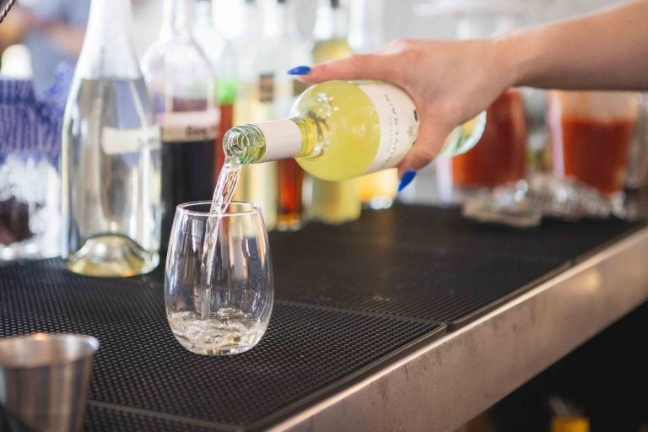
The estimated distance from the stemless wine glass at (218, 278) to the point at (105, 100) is 13.6 inches.
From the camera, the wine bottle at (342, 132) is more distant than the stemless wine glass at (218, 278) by 6.5 inches.
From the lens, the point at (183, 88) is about 51.8 inches away.
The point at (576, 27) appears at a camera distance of 52.3 inches.
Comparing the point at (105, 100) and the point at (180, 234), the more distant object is the point at (105, 100).
